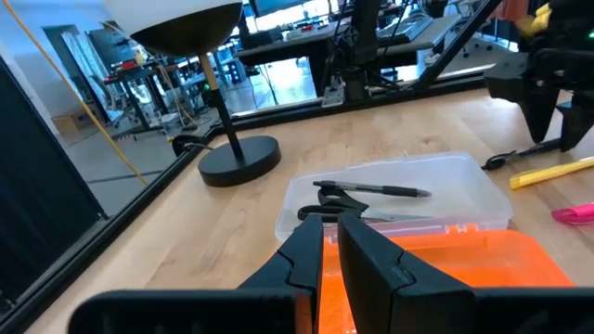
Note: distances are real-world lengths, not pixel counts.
The distance separating the spot at pixel x=27, y=96 and the spot at pixel x=276, y=223 is roughly 244.4 centimetres.
The spot at pixel x=461, y=304 lies at roughly 3.8 centimetres from the camera.
The distance between the camera and the spot at pixel x=27, y=96 comes out to 196.9 centimetres.
